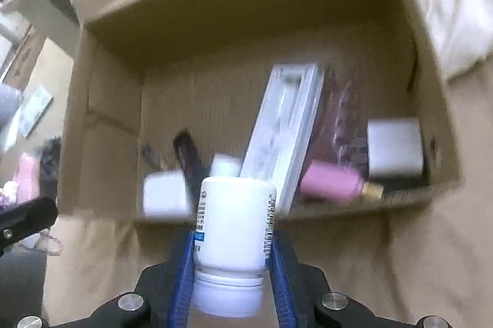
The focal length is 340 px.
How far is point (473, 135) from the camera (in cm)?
22.3
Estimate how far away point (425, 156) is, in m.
0.218
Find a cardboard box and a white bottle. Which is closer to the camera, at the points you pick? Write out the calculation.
Cardboard box: at (421, 39), depth ~ 17.7 cm
White bottle: at (233, 240), depth ~ 10.4 cm
Comparison: 10.4 < 17.7
Closer to the camera: white bottle
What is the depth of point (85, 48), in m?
0.284
